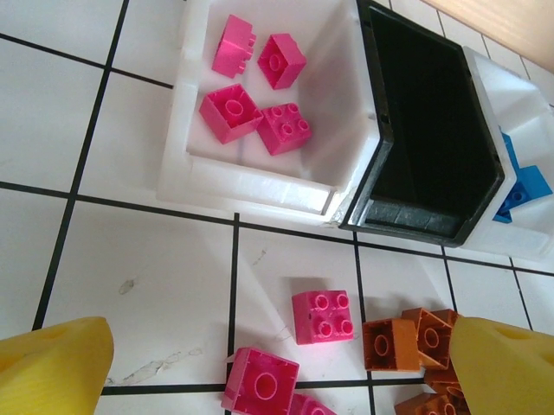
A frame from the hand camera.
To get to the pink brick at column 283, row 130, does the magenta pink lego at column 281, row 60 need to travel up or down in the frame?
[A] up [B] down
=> B
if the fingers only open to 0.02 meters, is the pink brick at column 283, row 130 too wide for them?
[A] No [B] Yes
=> B
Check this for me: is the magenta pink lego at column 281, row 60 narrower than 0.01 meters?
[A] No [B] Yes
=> A
